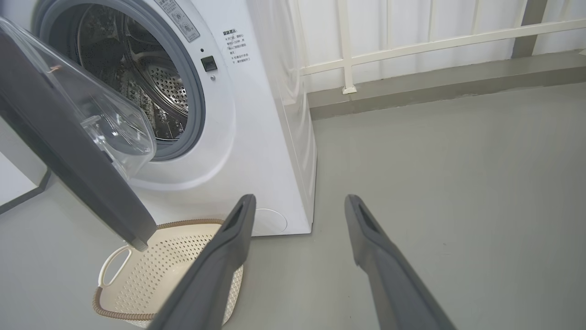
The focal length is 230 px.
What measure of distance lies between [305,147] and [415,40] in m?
0.852

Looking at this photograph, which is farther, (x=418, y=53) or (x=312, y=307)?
(x=418, y=53)

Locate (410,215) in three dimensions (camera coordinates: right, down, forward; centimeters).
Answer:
(30.6, 13.3, 57.0)

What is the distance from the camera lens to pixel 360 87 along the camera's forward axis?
3.810ft

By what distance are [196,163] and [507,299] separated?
649mm

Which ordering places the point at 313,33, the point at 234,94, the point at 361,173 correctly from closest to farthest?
1. the point at 234,94
2. the point at 361,173
3. the point at 313,33

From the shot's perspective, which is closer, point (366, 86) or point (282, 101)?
point (282, 101)

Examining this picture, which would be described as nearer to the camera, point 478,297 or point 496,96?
point 478,297

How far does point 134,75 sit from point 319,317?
79.7cm

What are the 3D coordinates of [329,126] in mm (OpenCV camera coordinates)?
(184, -173, 1072)

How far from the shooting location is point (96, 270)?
26.23 inches

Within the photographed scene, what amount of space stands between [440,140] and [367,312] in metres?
0.660

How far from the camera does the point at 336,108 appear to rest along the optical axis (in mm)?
1118

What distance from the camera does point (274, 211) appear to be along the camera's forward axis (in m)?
0.533

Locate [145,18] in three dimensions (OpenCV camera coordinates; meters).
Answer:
(-0.219, -0.218, 0.331)

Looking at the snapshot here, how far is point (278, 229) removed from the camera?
57.8 centimetres

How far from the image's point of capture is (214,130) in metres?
0.438

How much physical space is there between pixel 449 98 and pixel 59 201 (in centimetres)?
195.8

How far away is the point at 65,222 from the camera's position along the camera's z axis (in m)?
0.925

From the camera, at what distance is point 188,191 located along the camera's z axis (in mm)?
527

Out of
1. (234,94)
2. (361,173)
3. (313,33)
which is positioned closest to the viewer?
(234,94)

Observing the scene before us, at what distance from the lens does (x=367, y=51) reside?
1.052 meters

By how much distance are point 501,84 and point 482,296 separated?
3.249ft
